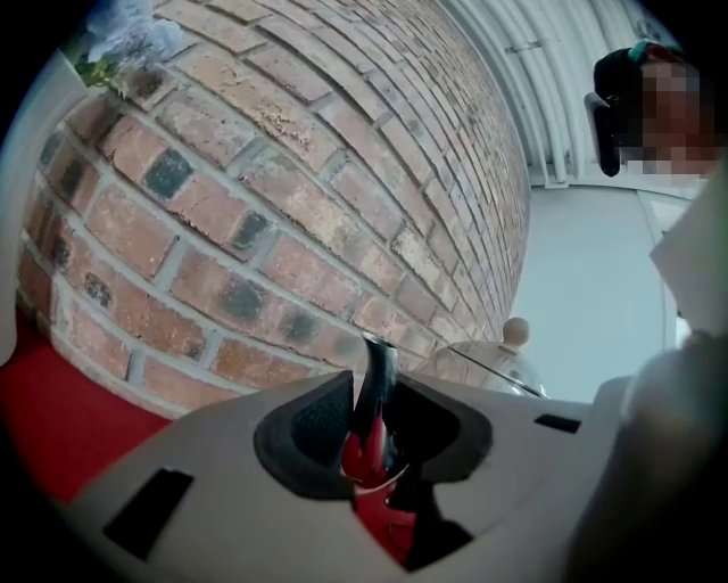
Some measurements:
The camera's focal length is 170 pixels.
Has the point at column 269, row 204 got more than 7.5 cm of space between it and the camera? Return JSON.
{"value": true}
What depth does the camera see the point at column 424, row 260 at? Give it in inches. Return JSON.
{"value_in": 11}
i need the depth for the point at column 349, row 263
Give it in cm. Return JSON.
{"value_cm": 20}
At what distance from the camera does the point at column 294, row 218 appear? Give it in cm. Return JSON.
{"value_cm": 15}
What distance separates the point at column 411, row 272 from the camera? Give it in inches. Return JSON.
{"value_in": 10}
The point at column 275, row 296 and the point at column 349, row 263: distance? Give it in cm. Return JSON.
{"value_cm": 9}
